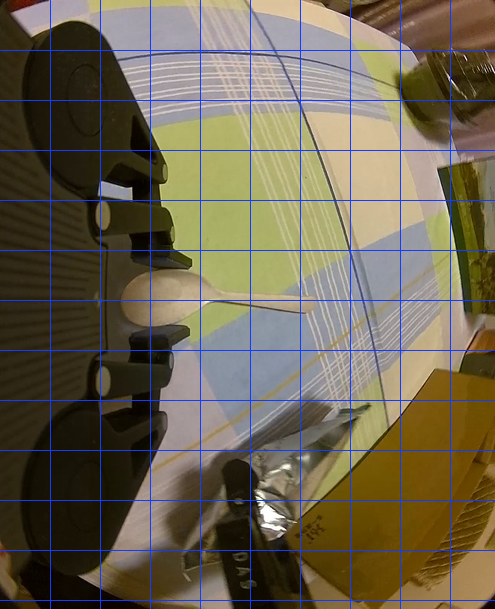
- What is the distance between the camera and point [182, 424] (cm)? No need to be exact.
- About 19 centimetres.
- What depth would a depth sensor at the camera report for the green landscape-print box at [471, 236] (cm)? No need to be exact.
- About 37 centimetres.
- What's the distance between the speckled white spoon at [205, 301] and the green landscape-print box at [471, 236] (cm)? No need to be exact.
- About 46 centimetres.
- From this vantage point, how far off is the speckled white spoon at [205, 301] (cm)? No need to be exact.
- About 18 centimetres.
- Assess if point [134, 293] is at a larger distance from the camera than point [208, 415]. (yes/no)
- No.
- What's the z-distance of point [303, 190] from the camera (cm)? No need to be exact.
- About 23 centimetres.
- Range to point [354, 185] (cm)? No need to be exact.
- About 26 centimetres.
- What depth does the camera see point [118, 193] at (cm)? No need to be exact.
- About 15 centimetres.
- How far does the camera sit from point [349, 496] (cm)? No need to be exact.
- About 25 centimetres.
